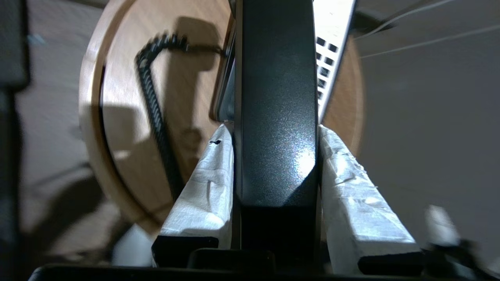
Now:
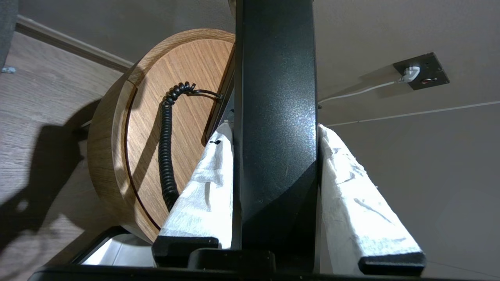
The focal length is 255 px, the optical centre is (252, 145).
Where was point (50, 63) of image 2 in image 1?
[61, 24]
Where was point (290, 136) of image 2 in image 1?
moved
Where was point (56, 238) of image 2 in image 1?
hidden
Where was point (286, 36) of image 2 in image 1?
moved
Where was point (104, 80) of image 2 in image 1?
hidden
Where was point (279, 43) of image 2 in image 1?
moved
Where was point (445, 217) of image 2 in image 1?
out of view
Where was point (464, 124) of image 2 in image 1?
out of view
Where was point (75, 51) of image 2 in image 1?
[82, 4]
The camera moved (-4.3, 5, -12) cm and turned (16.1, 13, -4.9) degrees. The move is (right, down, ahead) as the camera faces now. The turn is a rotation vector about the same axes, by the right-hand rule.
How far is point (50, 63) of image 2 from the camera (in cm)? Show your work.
Same point in image 1: (61, 24)
Lens distortion: small
Corrected for the turn = (61, 24) rotated by (-16.1, -13, 4.9) degrees = (-9, 68)
Parallax in x = -9 - 50 = -59 px
Pixels from centre = -9 - 252 = -261 px
Depth = (focal length * move right - pixels from centre * move ahead) / parallax = (255 * (-4.3) - (-261) * (-12)) / (-59) = (-1096.5 - 3132) / (-59) = -4228.5 / (-59) = 71.7 cm
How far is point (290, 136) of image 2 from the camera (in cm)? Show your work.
Same point in image 1: it moved, so can't triangulate
Depth ~ 9.6 cm
